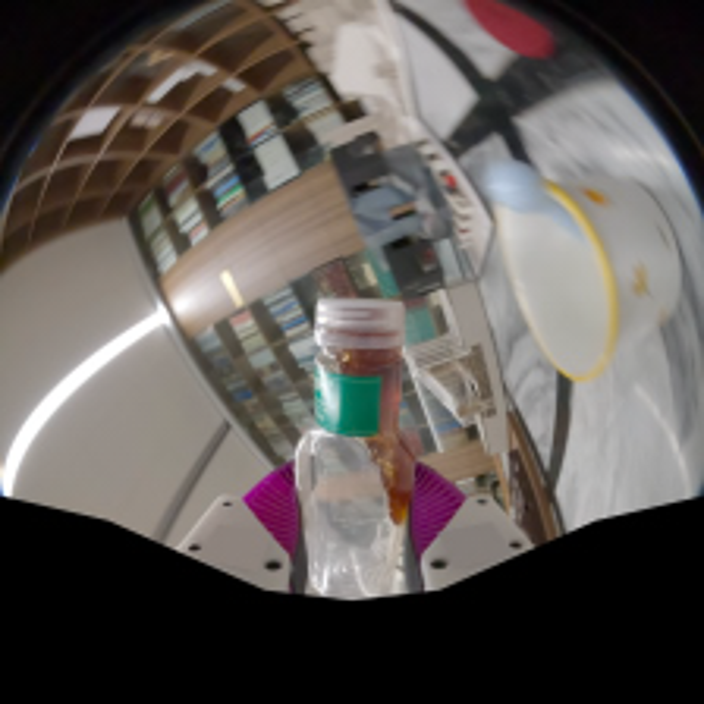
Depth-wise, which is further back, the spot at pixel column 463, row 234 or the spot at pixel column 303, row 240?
spot at pixel column 303, row 240
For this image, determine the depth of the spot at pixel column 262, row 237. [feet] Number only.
6.7
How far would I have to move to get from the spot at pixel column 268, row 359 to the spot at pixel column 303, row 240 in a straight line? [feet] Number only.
3.9
